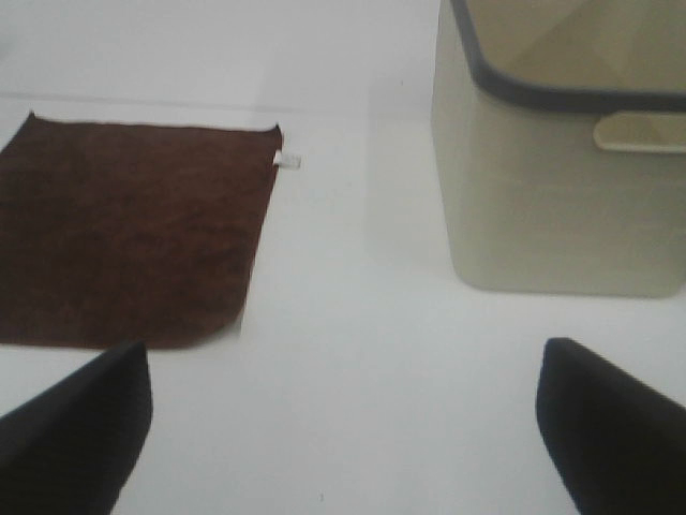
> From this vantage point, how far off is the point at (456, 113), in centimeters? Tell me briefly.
The range from the camera to the point at (456, 113) is 51.0 cm.
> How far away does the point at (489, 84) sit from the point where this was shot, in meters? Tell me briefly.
The point at (489, 84) appears at a camera distance of 0.385 m.
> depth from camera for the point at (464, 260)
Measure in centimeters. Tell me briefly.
Measured from the camera, the point at (464, 260) is 50.4 cm away.
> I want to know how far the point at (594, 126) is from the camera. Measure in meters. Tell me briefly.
In camera coordinates, the point at (594, 126) has a depth of 0.378 m.
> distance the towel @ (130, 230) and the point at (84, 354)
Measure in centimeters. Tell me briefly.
The estimated distance from the point at (84, 354) to the towel @ (130, 230) is 14.7 cm.
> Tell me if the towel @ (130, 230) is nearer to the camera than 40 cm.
No
